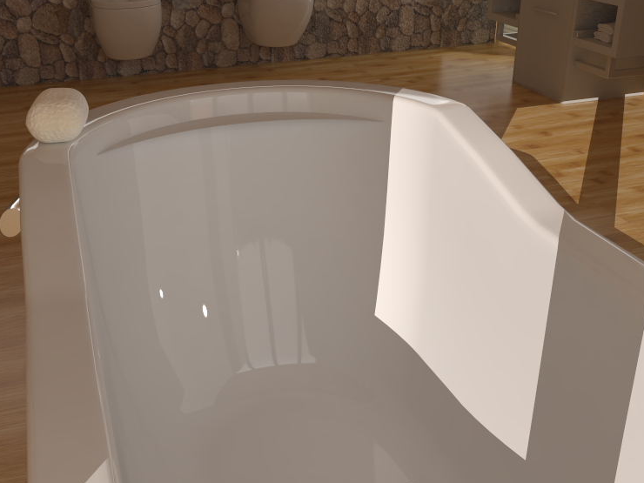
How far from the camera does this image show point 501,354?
4.55 feet

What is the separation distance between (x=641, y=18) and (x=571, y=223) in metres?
2.71

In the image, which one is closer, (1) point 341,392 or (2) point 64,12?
(1) point 341,392

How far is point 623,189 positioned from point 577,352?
1974 millimetres

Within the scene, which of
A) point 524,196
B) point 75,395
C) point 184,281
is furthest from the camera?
point 184,281

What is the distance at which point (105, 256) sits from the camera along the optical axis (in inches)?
58.7

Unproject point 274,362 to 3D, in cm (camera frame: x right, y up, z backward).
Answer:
(-11, -28, -179)

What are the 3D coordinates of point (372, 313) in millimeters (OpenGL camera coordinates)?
(114, -163, -1750)

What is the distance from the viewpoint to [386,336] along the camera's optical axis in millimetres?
1728

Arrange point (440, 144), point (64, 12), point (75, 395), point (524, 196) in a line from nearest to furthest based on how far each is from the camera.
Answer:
1. point (75, 395)
2. point (524, 196)
3. point (440, 144)
4. point (64, 12)

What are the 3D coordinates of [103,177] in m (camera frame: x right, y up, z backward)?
(-0.43, 0.12, -1.48)

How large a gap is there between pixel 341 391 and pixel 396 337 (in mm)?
178

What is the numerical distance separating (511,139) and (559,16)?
876 millimetres

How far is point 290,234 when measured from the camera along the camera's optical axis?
70.2 inches

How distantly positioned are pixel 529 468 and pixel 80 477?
825mm

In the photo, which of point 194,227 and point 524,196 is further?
point 194,227

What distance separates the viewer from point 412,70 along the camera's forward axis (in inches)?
185

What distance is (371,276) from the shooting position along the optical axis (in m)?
1.75

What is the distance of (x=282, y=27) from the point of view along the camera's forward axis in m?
4.38

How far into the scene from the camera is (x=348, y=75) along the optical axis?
4.62 m

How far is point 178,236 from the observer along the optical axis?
1.69m

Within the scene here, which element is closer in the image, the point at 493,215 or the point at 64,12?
the point at 493,215

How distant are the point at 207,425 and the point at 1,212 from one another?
5.13 ft
